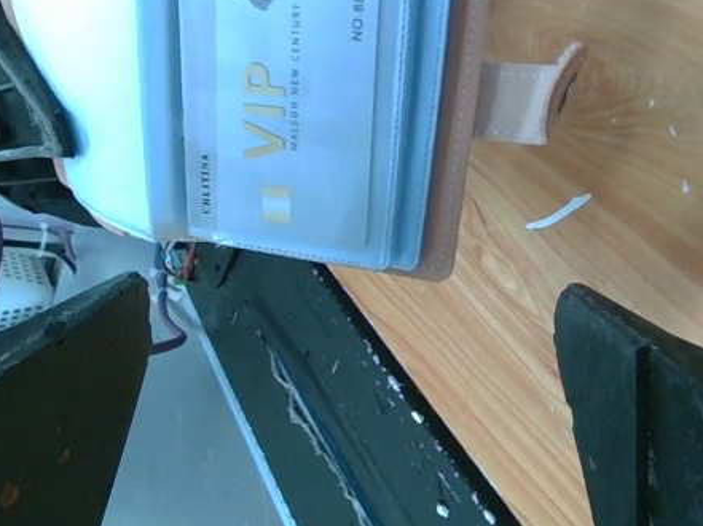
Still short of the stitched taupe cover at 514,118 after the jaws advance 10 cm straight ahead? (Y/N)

N.

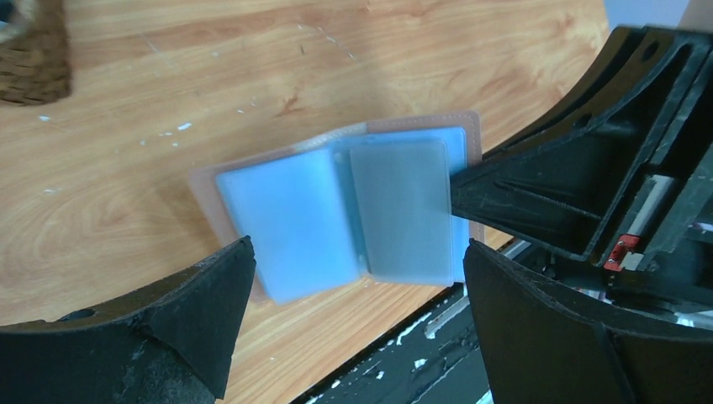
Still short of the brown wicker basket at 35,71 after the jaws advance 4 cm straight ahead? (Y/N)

Y.

